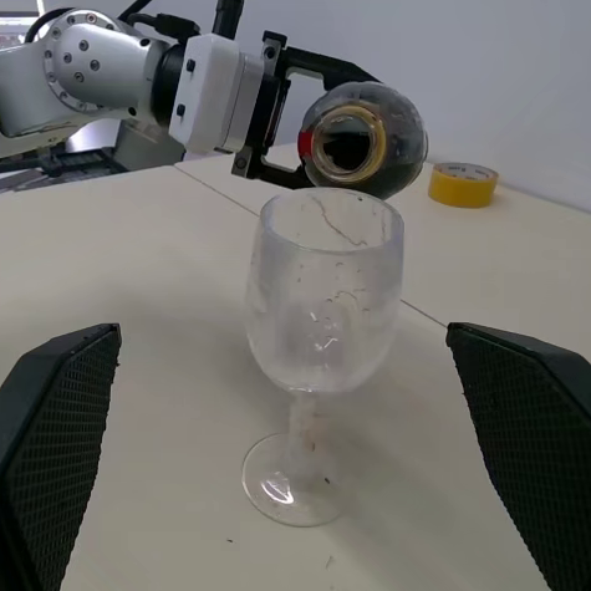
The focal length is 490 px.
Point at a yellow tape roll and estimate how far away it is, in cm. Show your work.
Location: (459, 186)
Endpoints: (430, 180), (494, 189)
Span in the image = √((494 - 430)² + (189 - 180)²) = 65 px
Physical span ≈ 8.2 cm
Depth = focal length · physical span / span in the image = 490 · 8.2 / 65 = 61.8 cm
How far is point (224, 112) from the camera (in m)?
0.229
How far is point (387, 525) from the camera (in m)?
0.268
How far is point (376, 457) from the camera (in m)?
0.307
